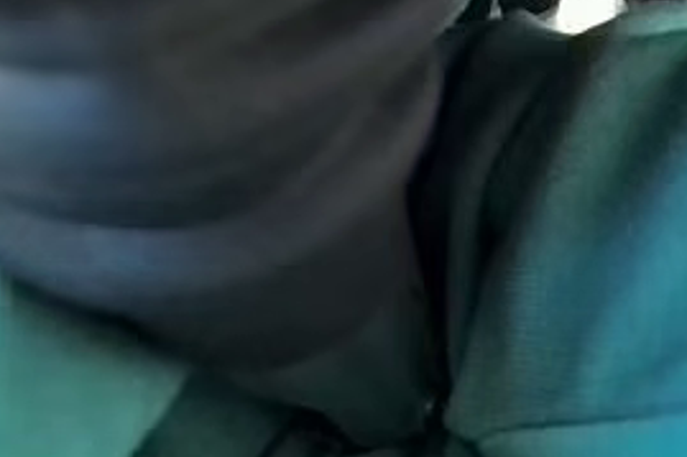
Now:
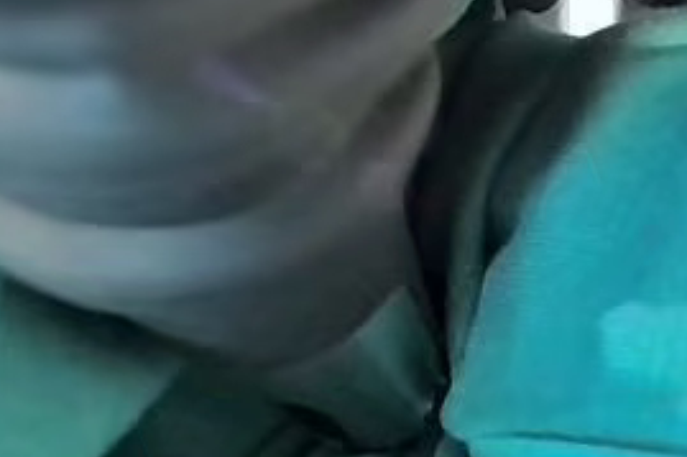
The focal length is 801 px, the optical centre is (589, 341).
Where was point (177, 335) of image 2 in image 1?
on the gripper
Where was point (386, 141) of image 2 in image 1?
on the gripper
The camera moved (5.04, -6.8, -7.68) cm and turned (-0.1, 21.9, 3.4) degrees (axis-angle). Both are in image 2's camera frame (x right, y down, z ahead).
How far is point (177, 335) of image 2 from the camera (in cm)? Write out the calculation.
In image 1: it moves with the camera, so can't triangulate
Depth ≈ 6.4 cm
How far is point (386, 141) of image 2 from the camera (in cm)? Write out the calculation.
In image 1: it moves with the camera, so can't triangulate
Depth ≈ 6.4 cm
